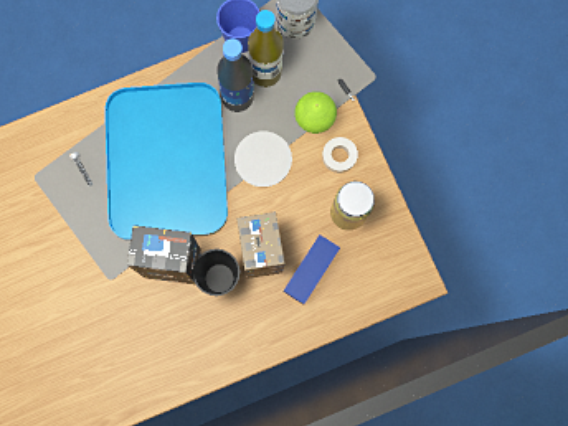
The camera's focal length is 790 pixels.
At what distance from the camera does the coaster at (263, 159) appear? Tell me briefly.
Roughly 1.43 metres.
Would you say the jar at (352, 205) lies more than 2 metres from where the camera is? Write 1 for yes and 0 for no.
0
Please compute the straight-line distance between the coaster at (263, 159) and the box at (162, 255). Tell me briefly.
Around 0.31 metres, point to point.
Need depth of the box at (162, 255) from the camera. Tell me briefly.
About 1.21 metres.
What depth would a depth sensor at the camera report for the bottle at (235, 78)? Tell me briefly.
About 1.30 metres from the camera.
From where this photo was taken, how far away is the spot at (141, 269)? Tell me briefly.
Close to 1.25 metres.
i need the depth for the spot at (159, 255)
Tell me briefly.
Around 1.21 metres.
